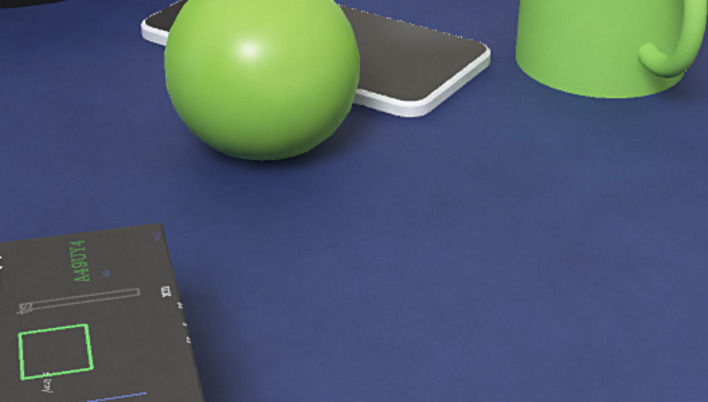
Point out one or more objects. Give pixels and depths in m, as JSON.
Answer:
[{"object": "mug", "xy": [611, 4], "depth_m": 0.569}]

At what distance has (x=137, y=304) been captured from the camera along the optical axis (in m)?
0.378

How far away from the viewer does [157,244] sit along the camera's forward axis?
1.330 feet

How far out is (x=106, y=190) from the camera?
1.701 ft

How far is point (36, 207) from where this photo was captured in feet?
1.663

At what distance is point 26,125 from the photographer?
56.4cm

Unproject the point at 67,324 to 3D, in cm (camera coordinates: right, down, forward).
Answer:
(-8.1, 3.5, 37.0)

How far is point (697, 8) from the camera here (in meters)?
0.535

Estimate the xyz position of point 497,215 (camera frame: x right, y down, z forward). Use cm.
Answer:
(5.6, 0.6, 50.5)

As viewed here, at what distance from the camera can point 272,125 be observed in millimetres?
503

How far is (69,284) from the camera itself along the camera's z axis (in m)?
0.387
